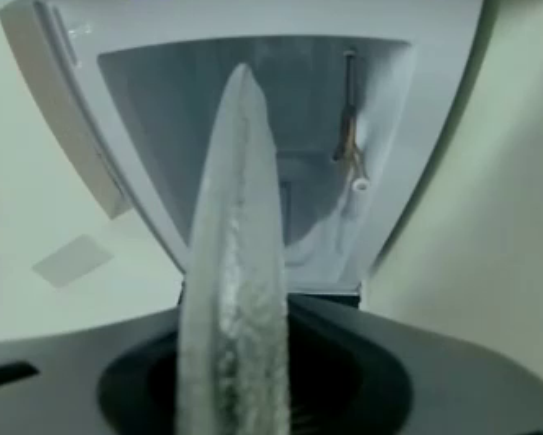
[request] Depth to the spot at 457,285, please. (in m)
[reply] 0.142
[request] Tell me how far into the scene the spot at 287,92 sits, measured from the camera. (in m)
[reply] 0.385
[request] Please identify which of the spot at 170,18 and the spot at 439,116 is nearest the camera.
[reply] spot at 170,18
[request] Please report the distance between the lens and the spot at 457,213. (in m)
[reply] 0.144
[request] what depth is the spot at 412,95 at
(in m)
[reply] 0.114
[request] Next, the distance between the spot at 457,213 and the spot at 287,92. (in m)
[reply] 0.335
